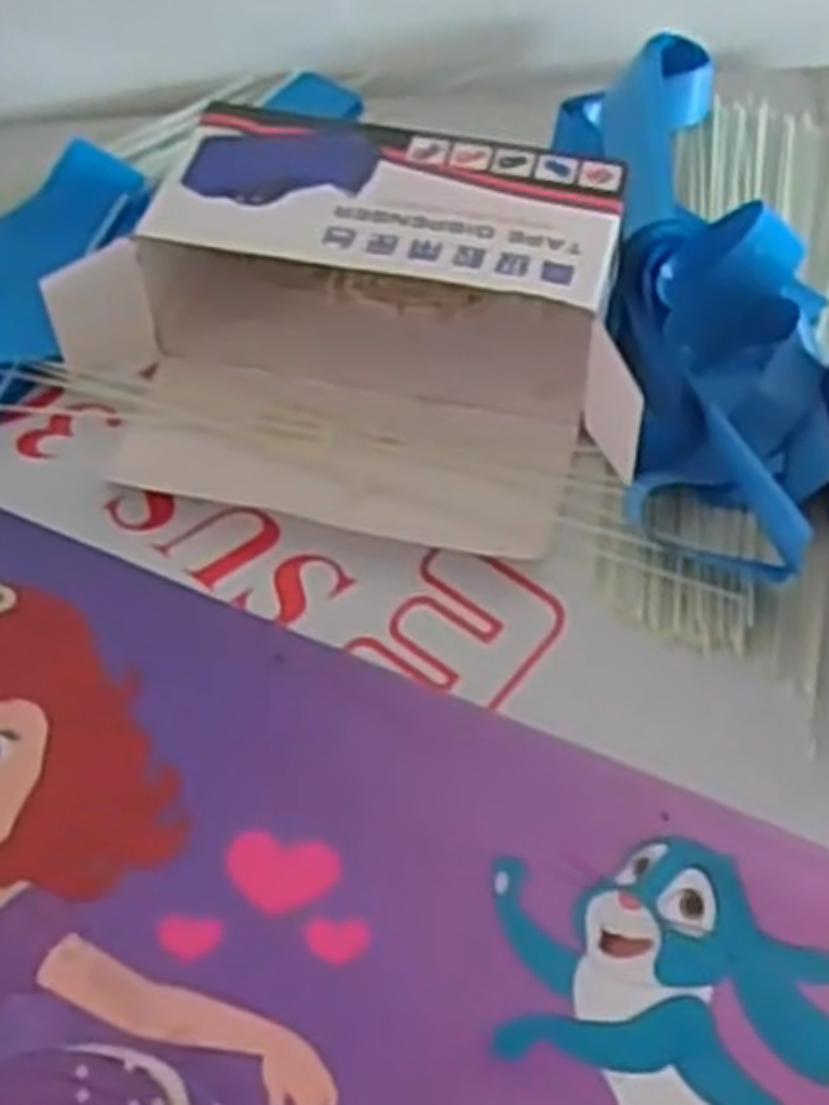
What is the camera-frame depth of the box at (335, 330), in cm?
64.3
